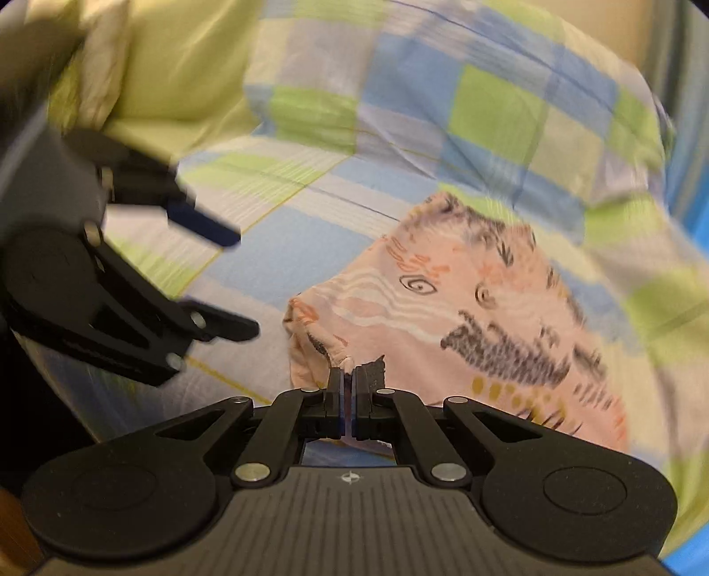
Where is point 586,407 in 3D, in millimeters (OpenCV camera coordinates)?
(186, 86, 209)

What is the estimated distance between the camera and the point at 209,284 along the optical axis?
0.246 metres

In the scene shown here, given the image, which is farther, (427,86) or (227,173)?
(427,86)

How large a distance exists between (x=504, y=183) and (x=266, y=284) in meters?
0.503

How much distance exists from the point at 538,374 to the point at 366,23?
0.580 meters

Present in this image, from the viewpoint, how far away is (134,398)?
208 mm

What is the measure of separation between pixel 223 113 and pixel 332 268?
0.567 meters

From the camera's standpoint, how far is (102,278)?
4.28 inches

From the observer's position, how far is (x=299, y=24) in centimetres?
43.6

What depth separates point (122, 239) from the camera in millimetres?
264

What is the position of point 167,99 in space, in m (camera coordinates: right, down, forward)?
(-0.448, -0.485, 0.591)

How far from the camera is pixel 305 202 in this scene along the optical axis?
37.7 centimetres

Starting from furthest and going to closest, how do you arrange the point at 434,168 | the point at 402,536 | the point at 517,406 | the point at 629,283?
the point at 434,168, the point at 629,283, the point at 517,406, the point at 402,536

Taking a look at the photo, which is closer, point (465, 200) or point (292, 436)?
point (292, 436)

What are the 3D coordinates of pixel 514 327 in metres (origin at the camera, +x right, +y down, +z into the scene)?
(0.140, 0.023, 0.265)

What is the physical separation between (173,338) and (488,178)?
59.0 centimetres

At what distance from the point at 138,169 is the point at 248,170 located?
296 millimetres

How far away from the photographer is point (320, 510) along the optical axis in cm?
4.7

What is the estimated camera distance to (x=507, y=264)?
1.162 feet

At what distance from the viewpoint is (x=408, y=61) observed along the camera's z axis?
45.1cm

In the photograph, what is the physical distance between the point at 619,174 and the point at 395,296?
0.588 metres

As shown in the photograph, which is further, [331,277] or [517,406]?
[331,277]

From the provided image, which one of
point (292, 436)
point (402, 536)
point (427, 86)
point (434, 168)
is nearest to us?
point (402, 536)
